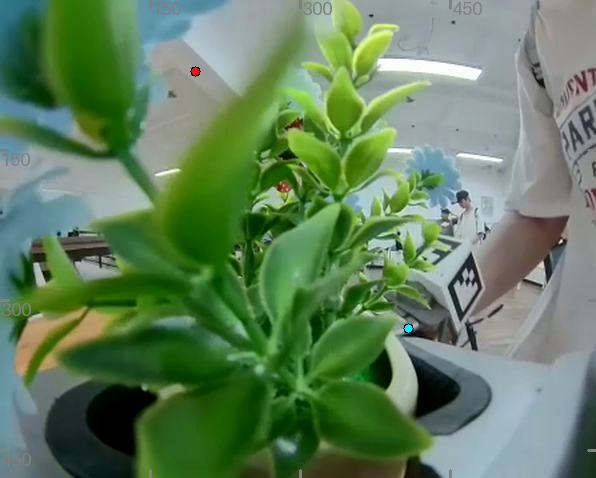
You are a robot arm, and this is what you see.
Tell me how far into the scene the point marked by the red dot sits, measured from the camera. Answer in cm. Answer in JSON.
{"result_cm": 102.1}

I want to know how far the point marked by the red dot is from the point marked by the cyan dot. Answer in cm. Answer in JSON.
{"result_cm": 166.3}

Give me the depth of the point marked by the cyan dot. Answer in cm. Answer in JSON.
{"result_cm": 15.5}

